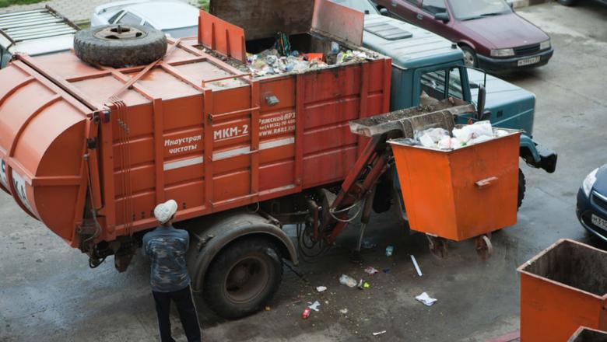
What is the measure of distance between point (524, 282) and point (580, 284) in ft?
2.46

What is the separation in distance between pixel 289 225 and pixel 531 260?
3752mm

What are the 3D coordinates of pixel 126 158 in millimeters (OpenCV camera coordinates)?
(-1543, -112, 7254)

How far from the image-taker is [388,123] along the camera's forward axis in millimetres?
7773

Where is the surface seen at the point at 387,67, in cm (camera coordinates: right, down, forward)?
(86, -106, 852)

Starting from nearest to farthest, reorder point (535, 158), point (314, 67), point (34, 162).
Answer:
point (34, 162)
point (314, 67)
point (535, 158)

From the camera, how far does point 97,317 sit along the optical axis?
820 centimetres

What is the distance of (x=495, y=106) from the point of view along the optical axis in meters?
10.0

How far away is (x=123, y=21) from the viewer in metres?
13.1

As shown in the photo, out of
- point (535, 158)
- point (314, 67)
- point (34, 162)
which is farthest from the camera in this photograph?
point (535, 158)

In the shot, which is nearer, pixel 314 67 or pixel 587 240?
pixel 314 67

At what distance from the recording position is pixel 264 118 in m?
7.91

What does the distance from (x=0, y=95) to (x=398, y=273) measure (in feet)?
14.7

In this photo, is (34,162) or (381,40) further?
(381,40)

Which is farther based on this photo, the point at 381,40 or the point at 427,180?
the point at 381,40

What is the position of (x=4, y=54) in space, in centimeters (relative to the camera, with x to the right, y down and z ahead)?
(-437, -170, 1215)

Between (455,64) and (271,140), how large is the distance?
93.1 inches

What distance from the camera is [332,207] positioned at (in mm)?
8594

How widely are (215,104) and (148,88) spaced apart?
0.61m

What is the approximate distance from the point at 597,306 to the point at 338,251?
141 inches

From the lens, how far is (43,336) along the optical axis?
7.90 metres

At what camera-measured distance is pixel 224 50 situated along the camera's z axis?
335 inches

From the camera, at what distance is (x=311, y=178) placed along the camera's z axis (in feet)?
27.9
